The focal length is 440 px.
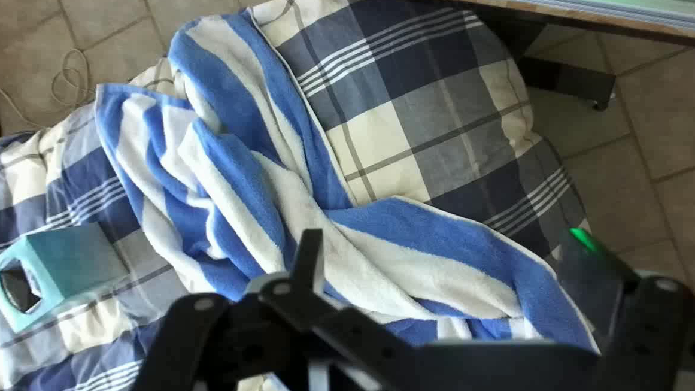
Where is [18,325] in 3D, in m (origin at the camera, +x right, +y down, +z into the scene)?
(-0.467, 0.185, 0.640)

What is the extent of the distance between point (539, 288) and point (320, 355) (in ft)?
1.813

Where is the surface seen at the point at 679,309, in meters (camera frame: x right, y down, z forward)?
(0.079, 0.027, 0.103)

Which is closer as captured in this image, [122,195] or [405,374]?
[405,374]

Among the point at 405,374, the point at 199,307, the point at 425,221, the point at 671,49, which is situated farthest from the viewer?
the point at 671,49

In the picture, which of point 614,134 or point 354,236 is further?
point 614,134

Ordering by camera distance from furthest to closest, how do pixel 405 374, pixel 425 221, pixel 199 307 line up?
pixel 425 221, pixel 199 307, pixel 405 374

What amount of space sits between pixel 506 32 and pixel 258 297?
0.819 m

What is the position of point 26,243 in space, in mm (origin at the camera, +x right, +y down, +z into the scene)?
(-443, 66, 619)

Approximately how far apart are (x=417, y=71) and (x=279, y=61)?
7.98 inches

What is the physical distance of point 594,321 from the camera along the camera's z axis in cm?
13.6

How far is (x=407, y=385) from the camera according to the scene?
7.4cm

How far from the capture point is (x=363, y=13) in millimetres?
631

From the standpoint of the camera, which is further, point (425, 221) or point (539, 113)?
point (539, 113)

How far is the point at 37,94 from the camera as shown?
5.105 ft

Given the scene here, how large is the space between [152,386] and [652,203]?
1.323 metres

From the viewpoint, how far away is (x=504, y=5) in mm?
546

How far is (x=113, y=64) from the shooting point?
145.2cm

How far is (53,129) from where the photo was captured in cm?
79.7

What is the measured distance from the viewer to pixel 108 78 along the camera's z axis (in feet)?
4.812

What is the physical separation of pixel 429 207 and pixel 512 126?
18.4 cm

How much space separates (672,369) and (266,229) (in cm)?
58.5

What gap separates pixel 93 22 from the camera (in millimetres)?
1450
